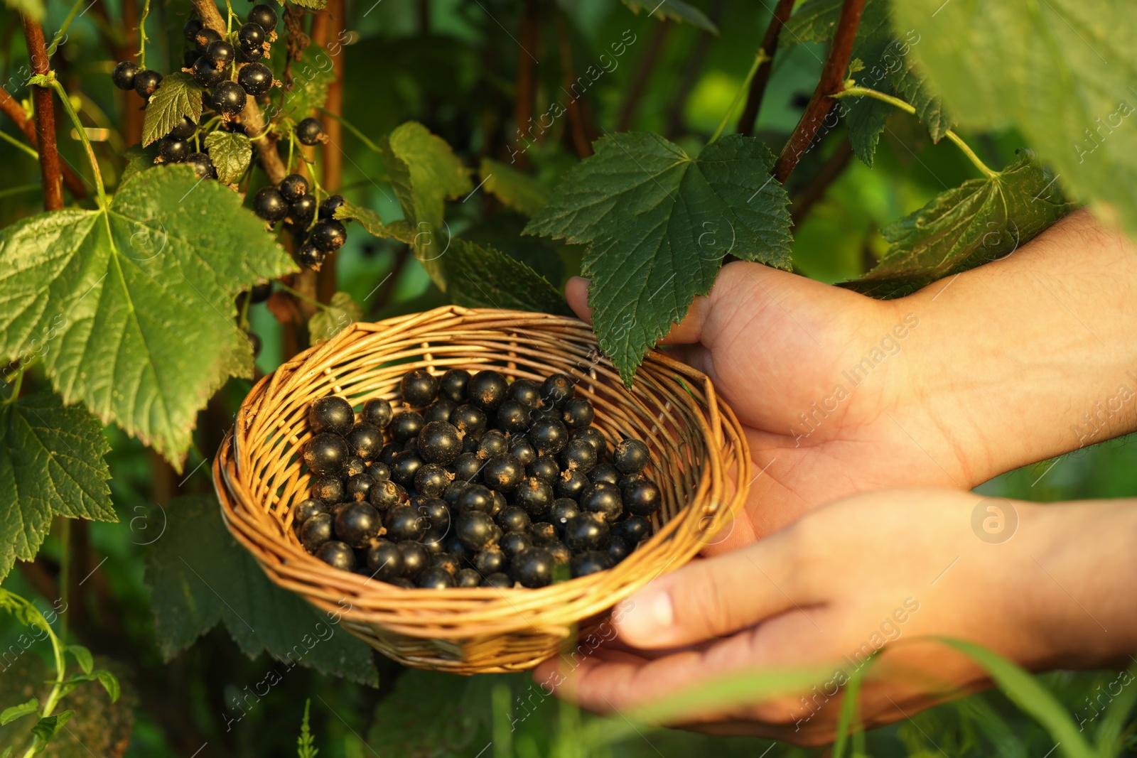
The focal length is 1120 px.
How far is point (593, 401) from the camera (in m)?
0.457
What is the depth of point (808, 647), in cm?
32.0
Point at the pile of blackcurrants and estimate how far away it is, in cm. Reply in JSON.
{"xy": [473, 484], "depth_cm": 41.2}
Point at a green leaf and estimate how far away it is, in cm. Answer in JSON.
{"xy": [664, 229], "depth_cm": 38.7}
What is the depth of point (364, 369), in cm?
45.0
